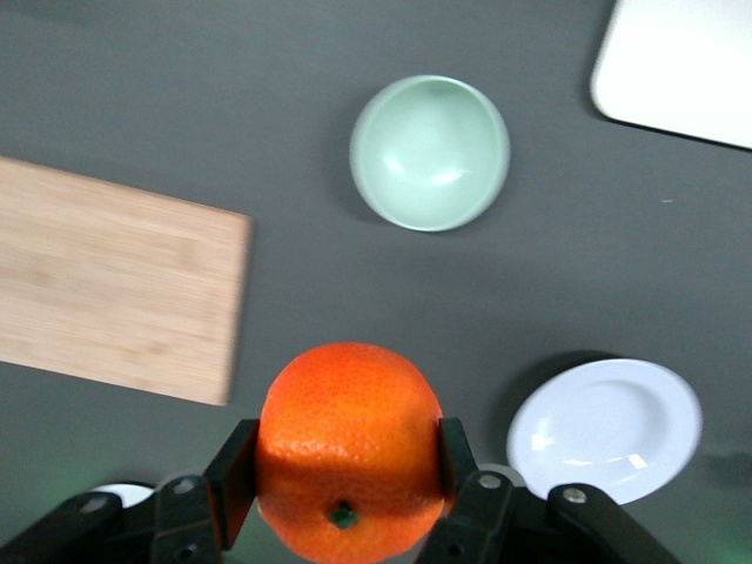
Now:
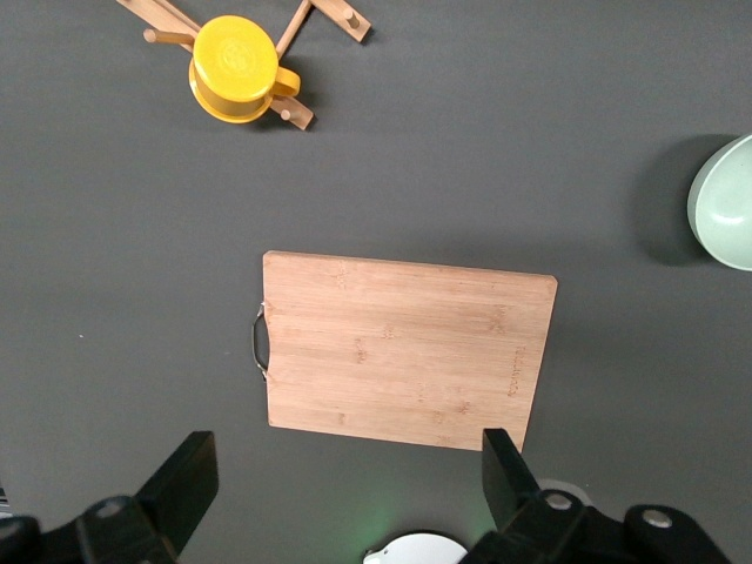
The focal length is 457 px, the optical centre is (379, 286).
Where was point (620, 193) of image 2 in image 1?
[312, 134]
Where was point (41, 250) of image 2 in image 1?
out of view
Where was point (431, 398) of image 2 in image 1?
[122, 334]
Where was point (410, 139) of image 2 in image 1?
[86, 35]
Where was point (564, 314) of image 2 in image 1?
[261, 259]
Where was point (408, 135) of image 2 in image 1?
[83, 30]
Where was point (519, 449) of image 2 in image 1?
[220, 400]
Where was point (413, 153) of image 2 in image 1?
[90, 52]
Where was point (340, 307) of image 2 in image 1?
[12, 217]
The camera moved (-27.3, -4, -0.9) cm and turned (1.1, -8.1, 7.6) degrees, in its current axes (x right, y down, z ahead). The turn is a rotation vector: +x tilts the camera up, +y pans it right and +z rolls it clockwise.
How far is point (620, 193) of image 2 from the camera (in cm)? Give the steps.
Match in image 1: (312, 134)
Lens distortion: small
Without the rotation = (312, 134) rotated by (-1.1, 8.1, -7.6) degrees = (359, 151)
Shift in x = 359 - 620 = -261 px
Pixels from centre = 359 - 379 = -20 px
Depth = (focal length * move right - pixels from centre * move ahead) / shift = (457 * (-27.3) - (-20) * (-0.9)) / (-261) = (-12476.1 - 18) / (-261) = -12494.1 / (-261) = 47.9 cm
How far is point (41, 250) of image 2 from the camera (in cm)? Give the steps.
Match in image 1: out of view, so can't triangulate
Estimated depth: about 55.8 cm
